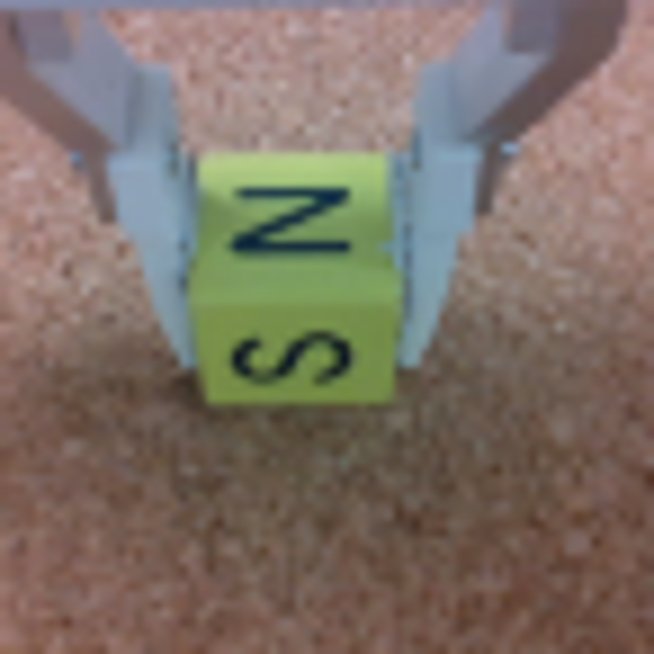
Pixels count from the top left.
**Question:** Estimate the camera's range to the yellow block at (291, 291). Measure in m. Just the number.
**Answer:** 0.163

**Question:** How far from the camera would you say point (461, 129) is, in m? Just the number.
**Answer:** 0.140

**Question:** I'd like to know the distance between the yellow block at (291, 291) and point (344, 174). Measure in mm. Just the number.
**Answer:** 28

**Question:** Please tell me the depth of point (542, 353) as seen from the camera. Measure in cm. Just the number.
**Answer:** 18.5

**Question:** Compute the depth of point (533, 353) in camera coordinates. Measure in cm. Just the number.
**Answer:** 18.5

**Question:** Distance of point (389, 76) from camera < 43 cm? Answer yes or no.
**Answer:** Yes.

